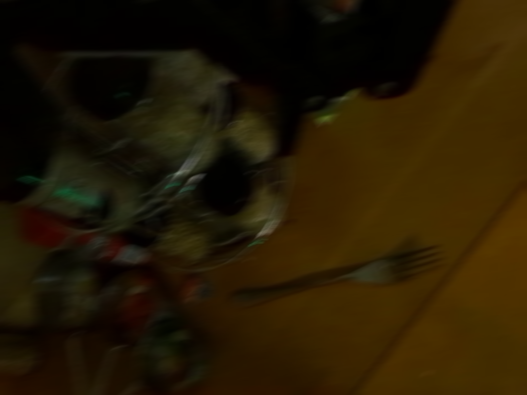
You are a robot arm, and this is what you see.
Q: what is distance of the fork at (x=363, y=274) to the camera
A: ~13.4 inches
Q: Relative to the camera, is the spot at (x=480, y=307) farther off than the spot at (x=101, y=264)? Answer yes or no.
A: no
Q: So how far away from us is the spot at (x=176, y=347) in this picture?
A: ~14.6 inches
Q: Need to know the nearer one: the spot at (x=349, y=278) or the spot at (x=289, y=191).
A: the spot at (x=349, y=278)
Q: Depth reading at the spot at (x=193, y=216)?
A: ~14.4 inches
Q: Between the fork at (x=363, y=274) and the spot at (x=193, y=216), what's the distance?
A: ~6.2 inches
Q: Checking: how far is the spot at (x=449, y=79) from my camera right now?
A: ~14.9 inches
